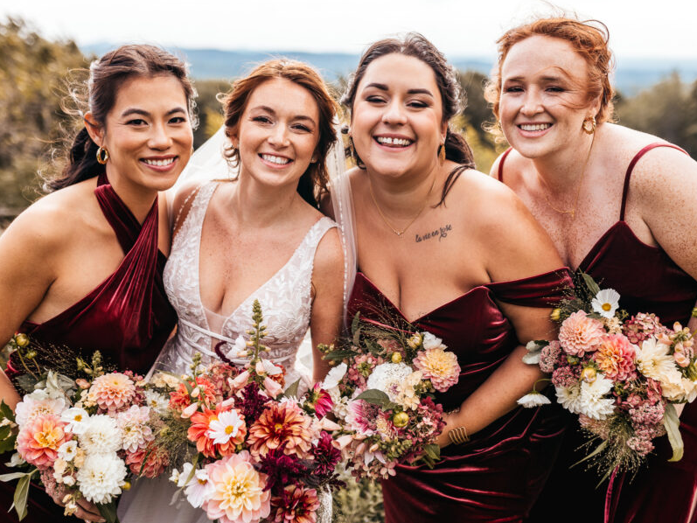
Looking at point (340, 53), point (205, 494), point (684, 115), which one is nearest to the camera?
point (205, 494)

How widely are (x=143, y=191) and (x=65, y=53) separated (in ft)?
42.5

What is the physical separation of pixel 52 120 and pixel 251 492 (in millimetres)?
13771

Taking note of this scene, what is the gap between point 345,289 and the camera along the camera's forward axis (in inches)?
119

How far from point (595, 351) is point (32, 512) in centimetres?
251

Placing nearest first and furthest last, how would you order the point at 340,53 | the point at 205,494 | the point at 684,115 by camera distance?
the point at 205,494 → the point at 340,53 → the point at 684,115

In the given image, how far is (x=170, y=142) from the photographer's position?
289cm

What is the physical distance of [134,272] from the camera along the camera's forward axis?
2.91m

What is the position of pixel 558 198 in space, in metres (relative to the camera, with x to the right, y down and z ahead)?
(0.97, -0.29, 3.08)

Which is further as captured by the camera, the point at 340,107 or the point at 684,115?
the point at 684,115

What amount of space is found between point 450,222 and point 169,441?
1.49 m

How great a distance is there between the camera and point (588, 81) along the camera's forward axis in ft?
9.30

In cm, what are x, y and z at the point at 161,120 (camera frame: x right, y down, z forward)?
(-82, -62, 290)

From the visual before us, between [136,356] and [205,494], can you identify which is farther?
[136,356]

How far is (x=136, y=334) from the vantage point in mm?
2916

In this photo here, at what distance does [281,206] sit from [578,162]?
4.51 feet

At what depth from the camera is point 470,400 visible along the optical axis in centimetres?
294

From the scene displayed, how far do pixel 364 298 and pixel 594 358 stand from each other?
3.26ft

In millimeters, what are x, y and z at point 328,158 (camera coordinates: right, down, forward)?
(-98, -497, 3205)

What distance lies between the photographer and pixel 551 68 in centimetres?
280

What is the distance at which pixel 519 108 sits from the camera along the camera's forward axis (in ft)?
9.42

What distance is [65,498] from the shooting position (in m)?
2.38

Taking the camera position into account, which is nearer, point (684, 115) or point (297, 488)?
point (297, 488)
